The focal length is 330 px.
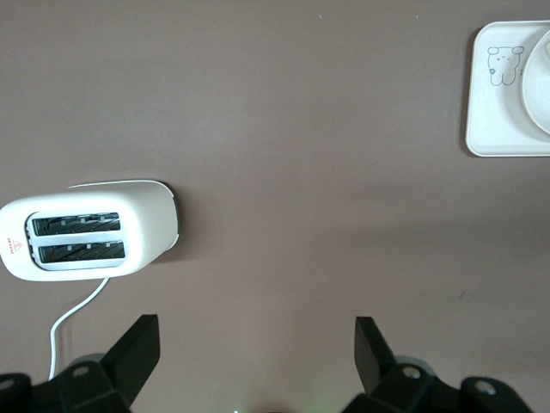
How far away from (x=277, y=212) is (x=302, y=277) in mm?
135

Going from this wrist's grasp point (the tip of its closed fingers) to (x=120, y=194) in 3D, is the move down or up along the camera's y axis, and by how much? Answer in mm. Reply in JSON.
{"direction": "up", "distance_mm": 86}

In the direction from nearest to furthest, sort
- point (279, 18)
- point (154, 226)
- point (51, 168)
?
point (154, 226) < point (279, 18) < point (51, 168)

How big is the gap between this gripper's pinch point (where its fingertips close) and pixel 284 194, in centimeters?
46.1

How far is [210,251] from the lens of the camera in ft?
2.09

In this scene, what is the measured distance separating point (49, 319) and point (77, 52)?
0.52 m

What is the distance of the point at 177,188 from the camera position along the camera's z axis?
2.027ft

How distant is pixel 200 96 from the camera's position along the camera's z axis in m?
0.59

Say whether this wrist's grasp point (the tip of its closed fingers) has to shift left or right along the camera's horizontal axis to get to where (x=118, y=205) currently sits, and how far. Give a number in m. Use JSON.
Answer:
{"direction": "left", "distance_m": 0.212}

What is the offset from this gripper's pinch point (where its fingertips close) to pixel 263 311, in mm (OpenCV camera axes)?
(-18, 138, 492)

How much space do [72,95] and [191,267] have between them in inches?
14.90

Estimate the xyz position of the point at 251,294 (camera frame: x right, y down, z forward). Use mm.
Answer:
(-51, 165, 650)

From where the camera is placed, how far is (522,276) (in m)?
0.63

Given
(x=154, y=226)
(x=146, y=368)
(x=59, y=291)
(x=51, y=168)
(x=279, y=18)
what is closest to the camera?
(x=146, y=368)

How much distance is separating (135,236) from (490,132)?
615mm

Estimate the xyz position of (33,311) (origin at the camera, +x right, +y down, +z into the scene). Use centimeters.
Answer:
(-49.2, 20.5, 66.7)

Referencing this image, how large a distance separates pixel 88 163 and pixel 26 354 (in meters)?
0.42

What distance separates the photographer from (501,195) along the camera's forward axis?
23.91 inches

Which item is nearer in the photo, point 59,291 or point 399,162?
point 399,162

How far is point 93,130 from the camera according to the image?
0.60m

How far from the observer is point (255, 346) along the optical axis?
2.195 feet

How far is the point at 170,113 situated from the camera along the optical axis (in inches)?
23.42

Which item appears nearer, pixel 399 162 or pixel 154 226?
pixel 154 226

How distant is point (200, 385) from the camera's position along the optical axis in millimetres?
687

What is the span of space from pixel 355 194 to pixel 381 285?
0.19m

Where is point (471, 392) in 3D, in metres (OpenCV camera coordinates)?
(0.055, 0.052, 0.094)

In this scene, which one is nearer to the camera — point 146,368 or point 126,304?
point 146,368
